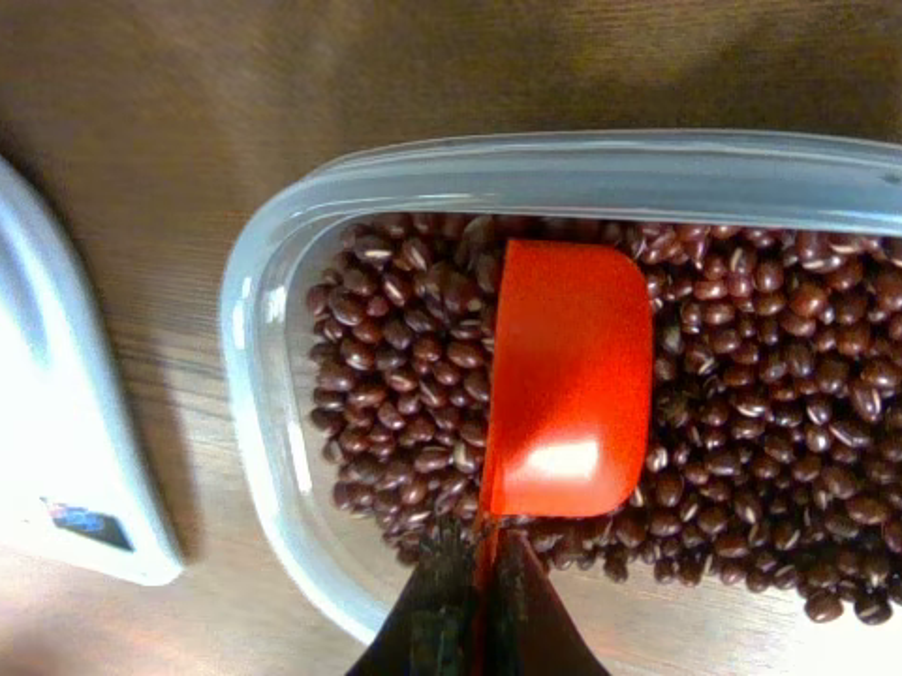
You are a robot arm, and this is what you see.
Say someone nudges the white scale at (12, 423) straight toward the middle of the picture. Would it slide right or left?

Right

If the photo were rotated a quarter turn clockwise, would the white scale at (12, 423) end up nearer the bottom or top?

Top

